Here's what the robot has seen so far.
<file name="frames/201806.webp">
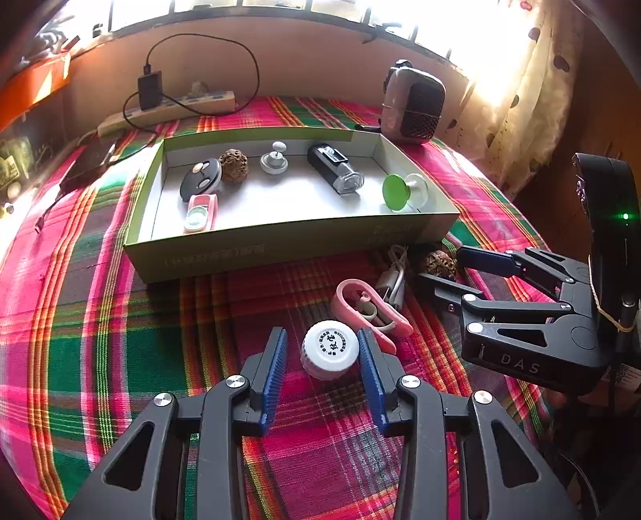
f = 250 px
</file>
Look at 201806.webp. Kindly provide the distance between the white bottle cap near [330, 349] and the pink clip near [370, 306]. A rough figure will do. 4 centimetres
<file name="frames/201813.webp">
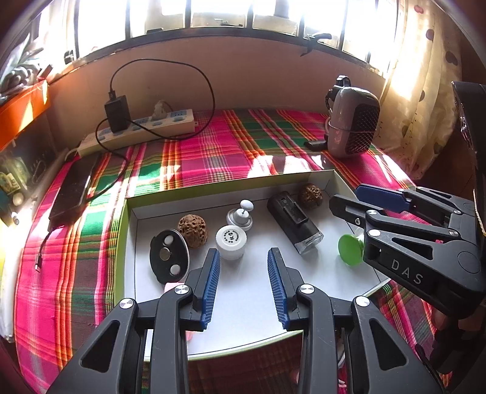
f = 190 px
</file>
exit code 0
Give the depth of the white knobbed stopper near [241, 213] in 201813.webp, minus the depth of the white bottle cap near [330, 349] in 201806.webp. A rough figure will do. 7 centimetres
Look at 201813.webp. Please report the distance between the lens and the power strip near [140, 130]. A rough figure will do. 29 centimetres
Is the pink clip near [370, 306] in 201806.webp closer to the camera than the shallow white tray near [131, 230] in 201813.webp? Yes
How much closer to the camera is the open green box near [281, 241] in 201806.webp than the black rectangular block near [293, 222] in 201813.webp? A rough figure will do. 3 centimetres
